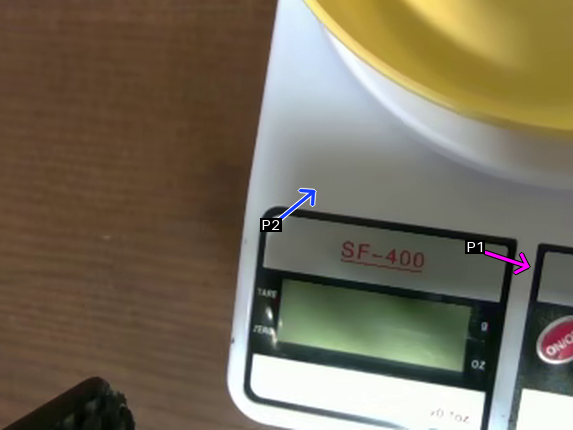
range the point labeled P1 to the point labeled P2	60 mm
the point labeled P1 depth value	134 mm
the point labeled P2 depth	147 mm
